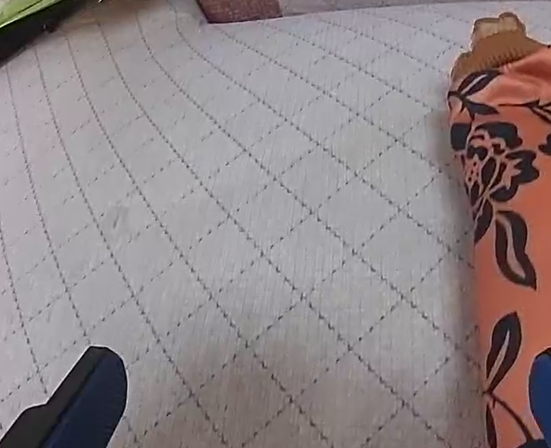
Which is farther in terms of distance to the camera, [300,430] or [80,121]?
[80,121]

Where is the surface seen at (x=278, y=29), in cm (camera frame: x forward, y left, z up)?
(42.0, -0.1, 16.5)

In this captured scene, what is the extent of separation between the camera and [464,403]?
190 millimetres

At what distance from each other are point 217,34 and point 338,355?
329mm

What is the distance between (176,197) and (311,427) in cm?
16.2

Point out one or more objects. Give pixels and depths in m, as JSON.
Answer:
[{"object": "quilted bed", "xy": [202, 177], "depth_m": 0.312}]

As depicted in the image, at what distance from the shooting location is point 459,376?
0.197 metres

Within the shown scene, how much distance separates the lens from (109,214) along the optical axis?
0.311m

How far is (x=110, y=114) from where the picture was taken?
387mm

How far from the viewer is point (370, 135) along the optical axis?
0.985 feet

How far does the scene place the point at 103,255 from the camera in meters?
0.290

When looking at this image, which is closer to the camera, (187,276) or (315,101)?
(187,276)

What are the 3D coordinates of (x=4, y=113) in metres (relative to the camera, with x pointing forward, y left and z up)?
(0.427, 0.254, 0.100)

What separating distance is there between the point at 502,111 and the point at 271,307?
0.477 ft

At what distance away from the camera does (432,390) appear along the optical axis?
0.645 feet

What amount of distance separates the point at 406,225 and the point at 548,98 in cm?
9.8

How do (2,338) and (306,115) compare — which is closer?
(2,338)

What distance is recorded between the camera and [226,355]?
0.231 m
